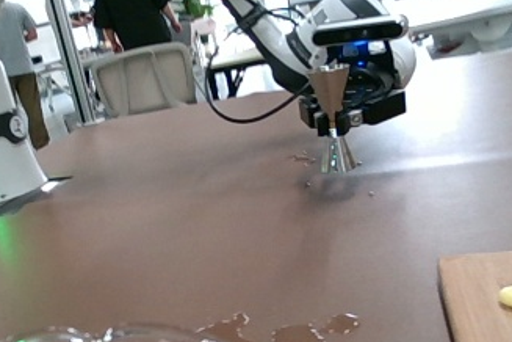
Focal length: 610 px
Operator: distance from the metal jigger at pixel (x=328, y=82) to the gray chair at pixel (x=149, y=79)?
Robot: Around 1.977 m.
